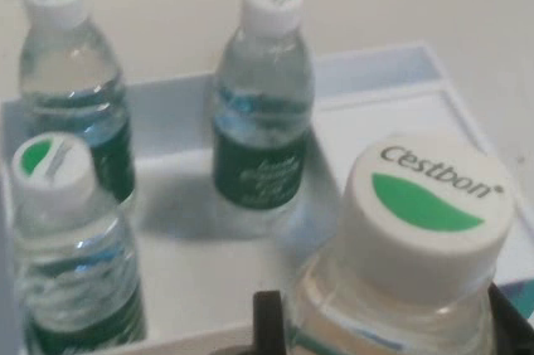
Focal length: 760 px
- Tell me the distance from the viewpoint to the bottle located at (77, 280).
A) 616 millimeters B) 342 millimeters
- B)
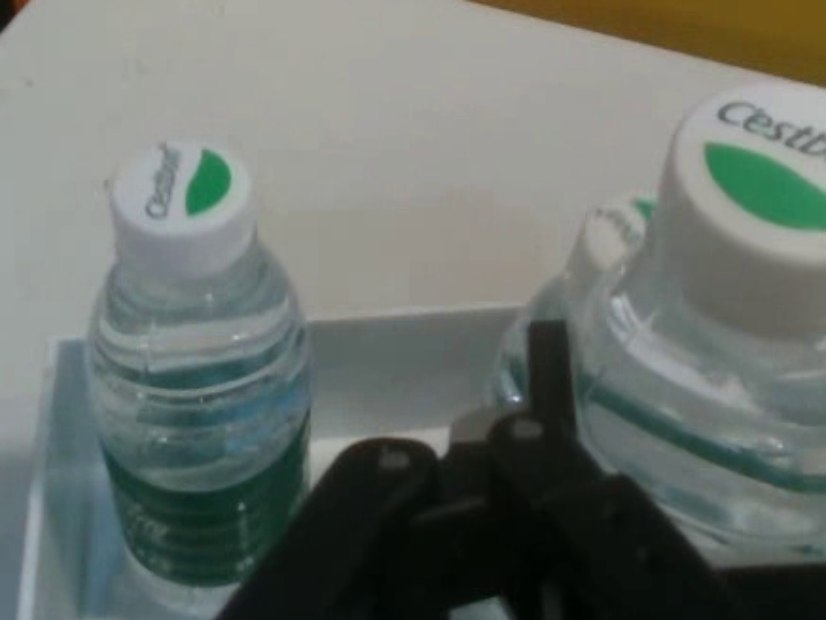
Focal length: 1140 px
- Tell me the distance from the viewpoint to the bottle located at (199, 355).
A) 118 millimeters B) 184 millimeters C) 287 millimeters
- C)
